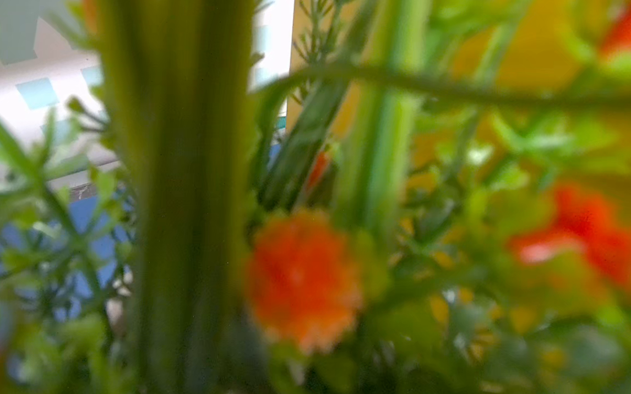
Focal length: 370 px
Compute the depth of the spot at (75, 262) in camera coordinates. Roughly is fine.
66mm
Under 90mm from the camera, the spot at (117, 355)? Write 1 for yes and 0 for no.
1
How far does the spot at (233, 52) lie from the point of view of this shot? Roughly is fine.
41mm
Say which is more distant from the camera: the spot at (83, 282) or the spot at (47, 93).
the spot at (47, 93)
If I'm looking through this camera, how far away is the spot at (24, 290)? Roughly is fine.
63mm
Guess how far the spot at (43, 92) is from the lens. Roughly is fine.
305mm
